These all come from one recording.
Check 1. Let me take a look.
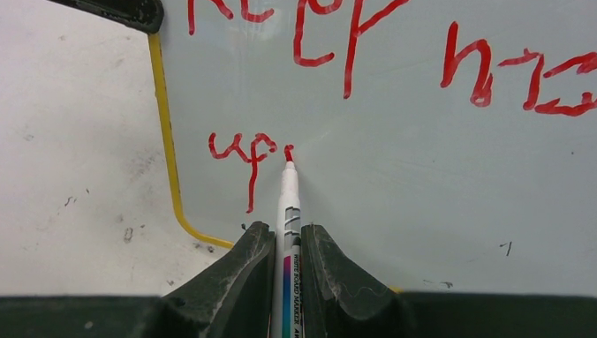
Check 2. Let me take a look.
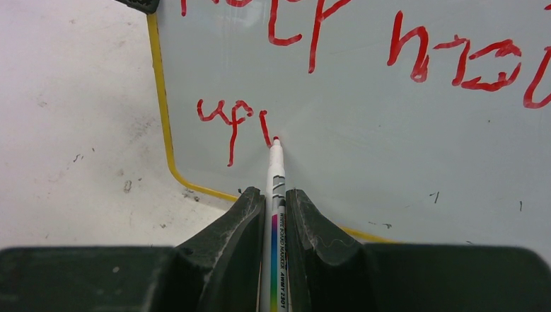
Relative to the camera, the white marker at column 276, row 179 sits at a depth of 15.6 centimetres.
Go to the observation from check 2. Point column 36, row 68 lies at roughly 33.5 centimetres from the camera.
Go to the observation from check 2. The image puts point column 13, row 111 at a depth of 31.0 centimetres.
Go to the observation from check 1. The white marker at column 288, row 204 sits 15.7 centimetres from the camera.
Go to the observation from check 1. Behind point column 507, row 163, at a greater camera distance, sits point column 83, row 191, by 13.2 centimetres.
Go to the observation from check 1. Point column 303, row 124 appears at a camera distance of 18.5 centimetres.
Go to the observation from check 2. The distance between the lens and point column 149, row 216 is 25.8 centimetres.
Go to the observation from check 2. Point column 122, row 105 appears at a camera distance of 30.8 centimetres.
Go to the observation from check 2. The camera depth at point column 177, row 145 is 22.7 centimetres.
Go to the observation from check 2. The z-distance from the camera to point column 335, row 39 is 15.3 centimetres.
